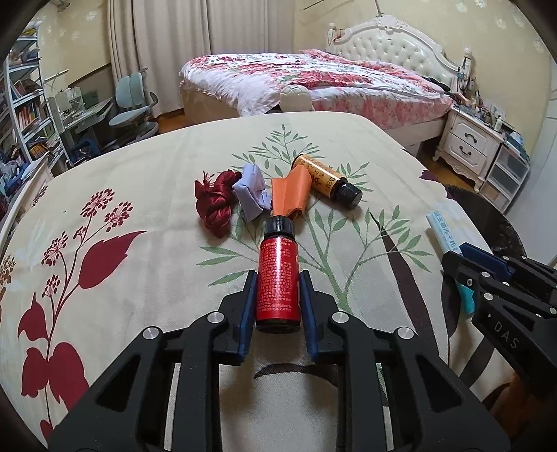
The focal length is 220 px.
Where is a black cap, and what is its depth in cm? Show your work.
Location: (348, 195)
Edge pixels: (341, 205), (355, 186)
Size in pixels = √((355 − 341)² + (205 − 186)²) = 24 px
Physical size ≈ 2.0 cm
Depth = focal length × physical size / size in pixels = 220 × 2.0 / 24 = 18.3 cm
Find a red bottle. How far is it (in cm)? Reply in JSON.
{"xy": [277, 311], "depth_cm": 9.3}
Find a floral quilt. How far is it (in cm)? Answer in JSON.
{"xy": [379, 91], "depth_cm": 72.6}
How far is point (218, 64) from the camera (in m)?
1.195
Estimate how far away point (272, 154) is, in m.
0.245
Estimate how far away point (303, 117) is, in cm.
33.5
